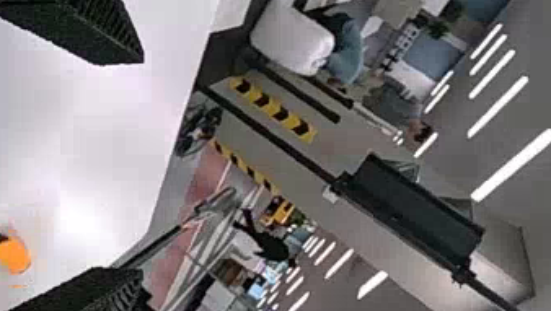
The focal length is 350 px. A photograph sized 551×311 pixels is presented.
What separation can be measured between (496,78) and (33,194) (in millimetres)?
8434

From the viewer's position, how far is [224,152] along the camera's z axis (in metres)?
3.134

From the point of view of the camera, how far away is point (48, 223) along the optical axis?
54.4 cm

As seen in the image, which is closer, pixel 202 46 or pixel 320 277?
pixel 202 46

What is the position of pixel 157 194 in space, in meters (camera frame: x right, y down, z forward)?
(-0.284, 0.094, 0.846)

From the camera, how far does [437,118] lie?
32.523 ft

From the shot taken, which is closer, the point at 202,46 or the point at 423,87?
the point at 202,46

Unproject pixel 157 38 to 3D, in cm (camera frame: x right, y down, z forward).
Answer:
(-16.5, -16.4, 49.6)

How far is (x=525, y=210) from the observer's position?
3206mm

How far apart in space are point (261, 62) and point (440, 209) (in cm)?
172.4

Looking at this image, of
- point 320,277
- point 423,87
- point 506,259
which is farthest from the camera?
point 423,87

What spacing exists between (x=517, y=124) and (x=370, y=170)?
395.8 centimetres

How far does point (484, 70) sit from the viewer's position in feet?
28.326

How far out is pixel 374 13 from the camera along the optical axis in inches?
245.49

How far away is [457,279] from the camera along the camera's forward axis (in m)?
1.769

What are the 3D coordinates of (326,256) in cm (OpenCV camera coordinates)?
(127.6, 252.6, 874.7)

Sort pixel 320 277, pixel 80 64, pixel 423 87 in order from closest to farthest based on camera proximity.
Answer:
pixel 80 64
pixel 320 277
pixel 423 87

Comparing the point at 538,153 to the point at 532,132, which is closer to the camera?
the point at 538,153

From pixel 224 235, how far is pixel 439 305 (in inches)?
201.00

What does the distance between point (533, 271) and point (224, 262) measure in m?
8.058

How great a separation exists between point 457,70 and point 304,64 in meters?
10.831

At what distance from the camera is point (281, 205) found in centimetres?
1069.7

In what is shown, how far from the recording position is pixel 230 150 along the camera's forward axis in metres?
3.065
